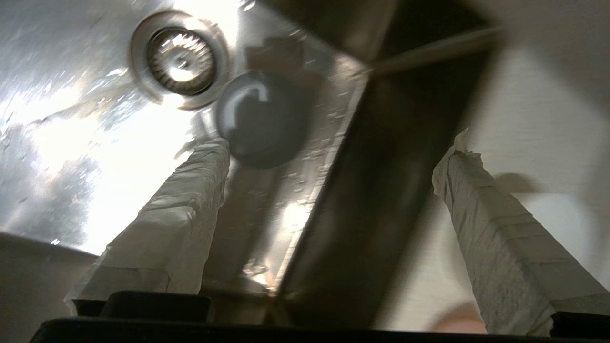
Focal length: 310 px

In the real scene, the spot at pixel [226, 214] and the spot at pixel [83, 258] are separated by 7.0 in, point to point.
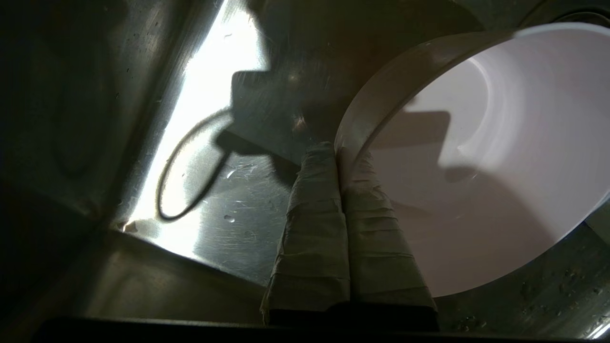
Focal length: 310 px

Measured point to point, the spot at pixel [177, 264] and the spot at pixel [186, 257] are 0.4 in apart.
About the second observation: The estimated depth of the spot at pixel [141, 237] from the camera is 9.9 in.
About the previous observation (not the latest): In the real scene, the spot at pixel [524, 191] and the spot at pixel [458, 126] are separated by 3.8 in, point to point.
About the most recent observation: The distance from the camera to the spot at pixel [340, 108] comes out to 8.9 in.
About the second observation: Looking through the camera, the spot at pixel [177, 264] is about 10.3 in away.
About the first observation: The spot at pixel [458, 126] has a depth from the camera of 11.3 in.
